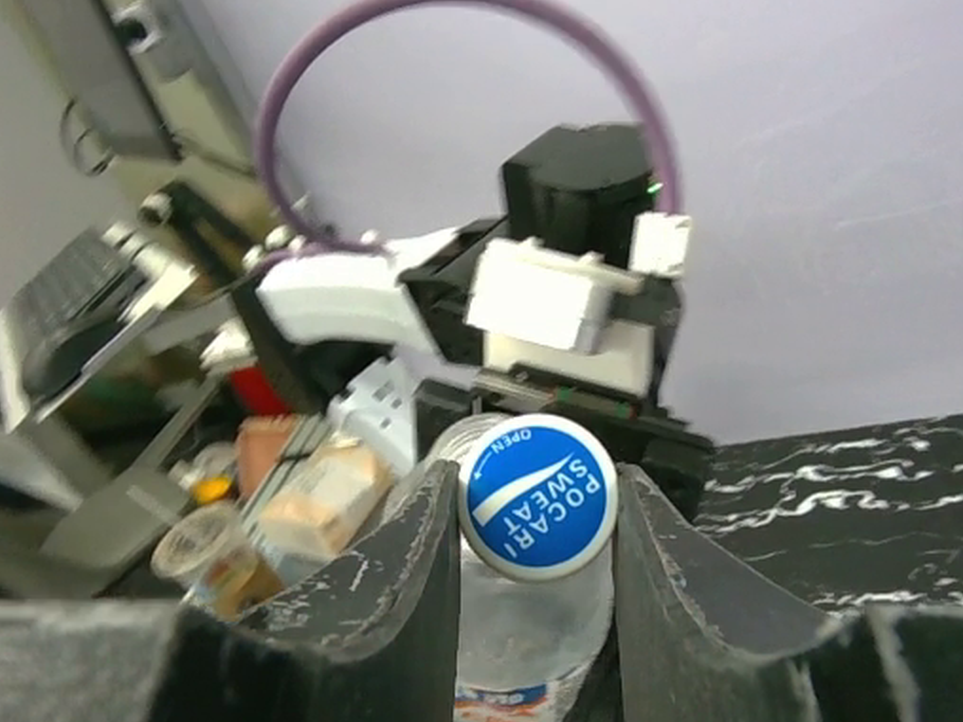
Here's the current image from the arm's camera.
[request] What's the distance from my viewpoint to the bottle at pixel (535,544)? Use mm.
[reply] 128
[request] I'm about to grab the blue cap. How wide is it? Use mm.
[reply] 28
